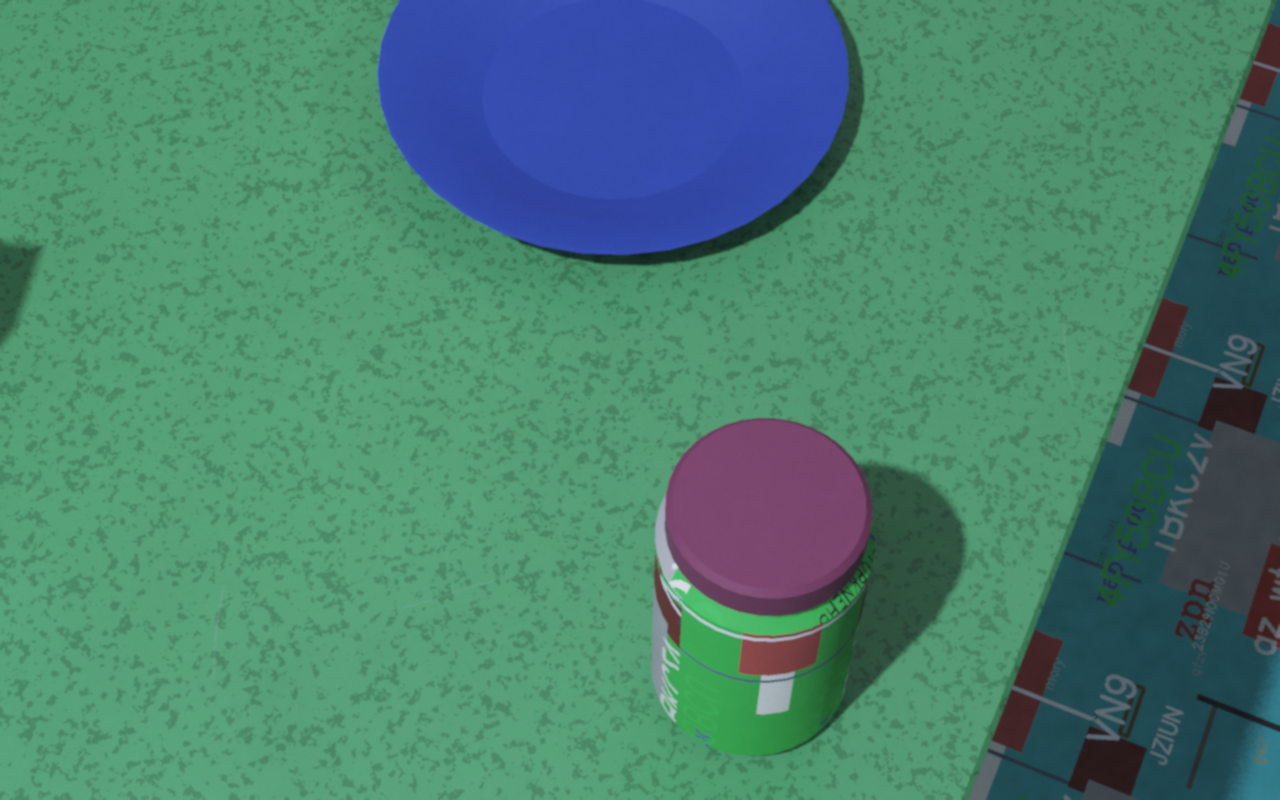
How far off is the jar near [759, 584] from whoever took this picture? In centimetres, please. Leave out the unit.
59.1
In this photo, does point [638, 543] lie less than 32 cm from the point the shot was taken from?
Nope.
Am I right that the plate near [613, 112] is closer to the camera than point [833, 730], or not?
Nope.
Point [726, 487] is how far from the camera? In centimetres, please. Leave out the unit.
60.8
